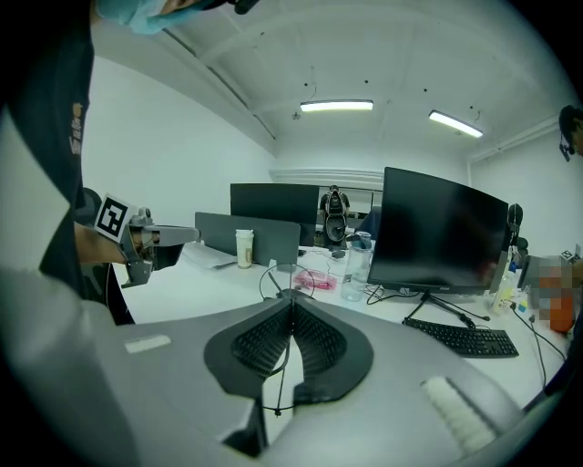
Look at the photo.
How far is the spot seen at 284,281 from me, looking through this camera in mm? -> 584
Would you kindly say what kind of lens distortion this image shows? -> Wide-angle fisheye distortion with dark corners.
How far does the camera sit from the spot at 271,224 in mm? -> 668
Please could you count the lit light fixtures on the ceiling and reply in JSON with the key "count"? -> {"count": 2}
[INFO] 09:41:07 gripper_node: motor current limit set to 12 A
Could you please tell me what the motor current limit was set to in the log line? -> The motor current limit was set to 12 A.
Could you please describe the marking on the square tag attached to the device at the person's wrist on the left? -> It is a black and white square marker with a blocky, code-like pattern.
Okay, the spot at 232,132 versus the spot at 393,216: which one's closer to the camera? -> spot at 393,216
